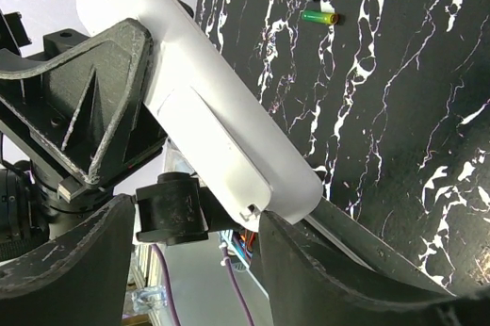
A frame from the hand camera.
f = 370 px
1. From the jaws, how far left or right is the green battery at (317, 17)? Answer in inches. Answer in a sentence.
With respect to the gripper tips, the lateral displacement of the green battery at (317, 17) is 4.9 inches to the right.
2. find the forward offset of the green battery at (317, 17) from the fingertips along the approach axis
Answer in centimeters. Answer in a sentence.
The axial distance from the jaws to the green battery at (317, 17) is 27.7 centimeters.
